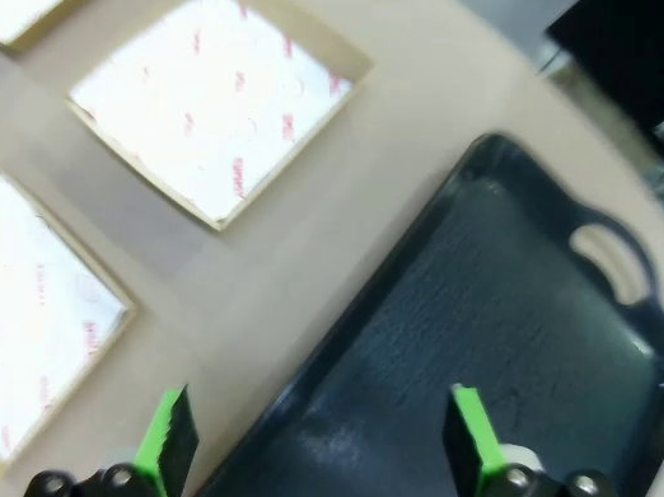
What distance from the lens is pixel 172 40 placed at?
276 millimetres

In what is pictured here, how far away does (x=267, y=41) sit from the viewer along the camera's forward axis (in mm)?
289

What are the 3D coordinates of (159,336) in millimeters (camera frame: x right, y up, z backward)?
(-95, -48, -240)

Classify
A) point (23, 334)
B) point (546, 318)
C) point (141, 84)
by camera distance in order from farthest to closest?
point (546, 318)
point (141, 84)
point (23, 334)

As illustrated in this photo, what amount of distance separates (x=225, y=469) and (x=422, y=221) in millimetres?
179

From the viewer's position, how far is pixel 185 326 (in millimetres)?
244

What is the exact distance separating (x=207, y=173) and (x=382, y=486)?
210 millimetres

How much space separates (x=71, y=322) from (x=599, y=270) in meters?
0.359

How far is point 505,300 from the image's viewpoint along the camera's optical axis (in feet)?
0.935

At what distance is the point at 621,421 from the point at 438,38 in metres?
0.326

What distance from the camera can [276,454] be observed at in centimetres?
23.5

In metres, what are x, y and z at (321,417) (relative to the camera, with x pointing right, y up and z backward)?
(-0.005, -0.094, -0.244)

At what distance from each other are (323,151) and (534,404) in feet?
0.706

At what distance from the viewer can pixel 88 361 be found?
22.8 cm

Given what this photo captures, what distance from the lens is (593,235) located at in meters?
0.305

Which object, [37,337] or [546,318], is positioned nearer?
[37,337]

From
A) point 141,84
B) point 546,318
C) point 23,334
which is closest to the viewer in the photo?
point 23,334

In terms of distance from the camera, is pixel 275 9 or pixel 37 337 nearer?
pixel 37 337

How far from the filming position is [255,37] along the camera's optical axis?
0.946ft

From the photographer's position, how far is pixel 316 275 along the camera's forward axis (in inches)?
10.45

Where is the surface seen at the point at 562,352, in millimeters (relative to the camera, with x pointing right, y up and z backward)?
(161, -70, -288)

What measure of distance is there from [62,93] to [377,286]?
0.236 m

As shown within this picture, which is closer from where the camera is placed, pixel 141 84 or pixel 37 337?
pixel 37 337
